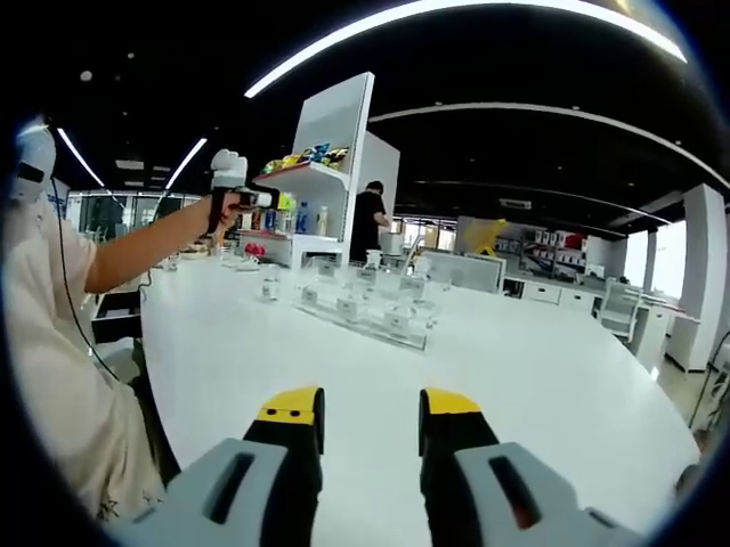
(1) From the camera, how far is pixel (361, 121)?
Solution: 126 centimeters
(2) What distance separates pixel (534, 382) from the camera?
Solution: 29 centimeters
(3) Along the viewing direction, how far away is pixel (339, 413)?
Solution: 22 centimeters
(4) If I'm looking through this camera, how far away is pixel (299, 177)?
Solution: 124 centimeters
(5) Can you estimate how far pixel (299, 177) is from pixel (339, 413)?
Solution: 129 centimeters
